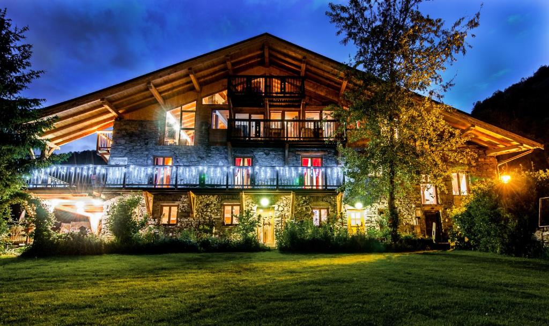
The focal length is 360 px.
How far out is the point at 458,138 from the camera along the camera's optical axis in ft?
45.9

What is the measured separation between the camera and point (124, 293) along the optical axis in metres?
6.56

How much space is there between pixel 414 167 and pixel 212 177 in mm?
8783

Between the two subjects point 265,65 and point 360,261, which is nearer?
point 360,261

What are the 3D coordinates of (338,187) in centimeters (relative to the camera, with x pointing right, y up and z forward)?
(290, -111, 1664)

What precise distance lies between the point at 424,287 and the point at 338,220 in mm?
9914

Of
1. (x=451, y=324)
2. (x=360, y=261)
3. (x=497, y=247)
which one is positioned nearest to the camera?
(x=451, y=324)

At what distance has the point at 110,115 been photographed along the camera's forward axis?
18.9 m

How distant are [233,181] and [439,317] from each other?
1234 cm

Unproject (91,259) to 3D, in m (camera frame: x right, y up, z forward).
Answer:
(-5.45, -2.86, 10.84)

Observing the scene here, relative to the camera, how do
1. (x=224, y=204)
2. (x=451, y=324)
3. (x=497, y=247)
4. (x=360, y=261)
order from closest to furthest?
(x=451, y=324) → (x=360, y=261) → (x=497, y=247) → (x=224, y=204)

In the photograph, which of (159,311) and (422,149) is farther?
(422,149)

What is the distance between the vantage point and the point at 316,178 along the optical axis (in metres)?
17.0

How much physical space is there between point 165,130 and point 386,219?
1158 cm

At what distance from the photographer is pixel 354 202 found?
53.5 feet

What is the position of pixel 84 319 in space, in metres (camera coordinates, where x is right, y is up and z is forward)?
(-2.71, -2.24, 5.21)

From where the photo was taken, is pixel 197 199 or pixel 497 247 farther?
pixel 197 199

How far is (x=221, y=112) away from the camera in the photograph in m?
19.3

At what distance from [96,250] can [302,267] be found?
7290mm

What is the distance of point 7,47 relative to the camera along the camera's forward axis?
38.5ft

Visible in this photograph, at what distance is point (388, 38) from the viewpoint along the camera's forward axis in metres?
14.8

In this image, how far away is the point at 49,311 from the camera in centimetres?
556

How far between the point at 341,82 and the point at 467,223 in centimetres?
919
